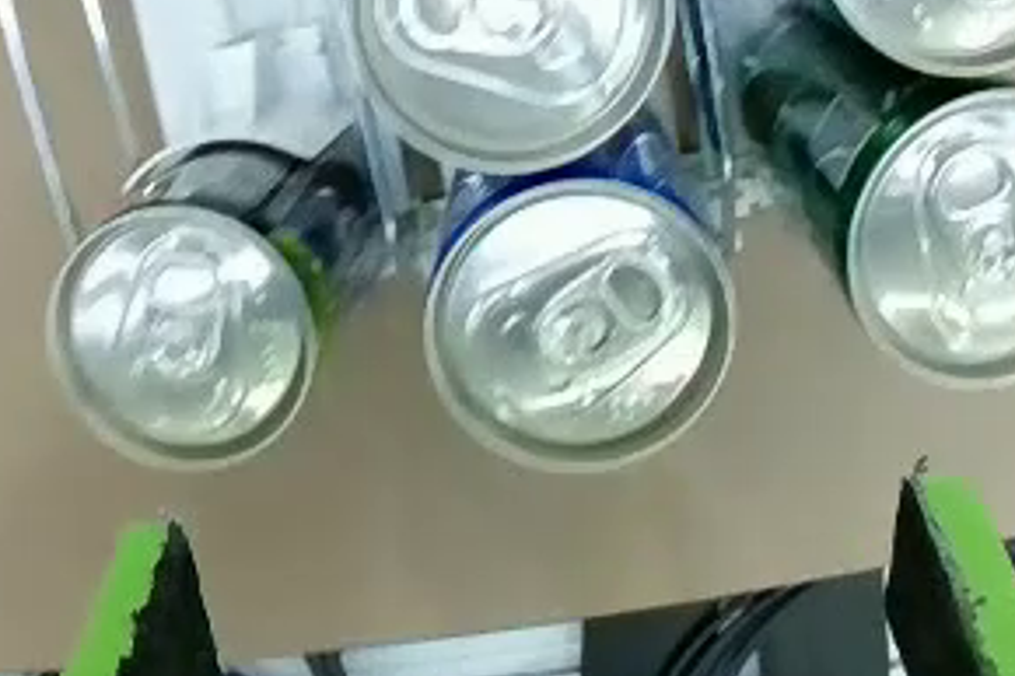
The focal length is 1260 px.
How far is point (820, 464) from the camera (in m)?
0.373
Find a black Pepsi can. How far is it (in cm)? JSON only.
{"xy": [190, 330], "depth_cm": 23.2}
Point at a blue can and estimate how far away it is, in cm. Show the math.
Position in the image: (582, 320)
Opposite edges: (425, 322), (729, 322)
Size in pixels = 729 - 425 = 304 px
Physical size ≈ 5.2 cm
Distance from the camera = focal length × physical size / size in pixels = 1260 × 5.2 / 304 = 21.6 cm
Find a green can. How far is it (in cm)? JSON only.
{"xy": [995, 232], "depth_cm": 20.3}
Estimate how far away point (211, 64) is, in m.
0.342
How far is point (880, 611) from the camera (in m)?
0.542
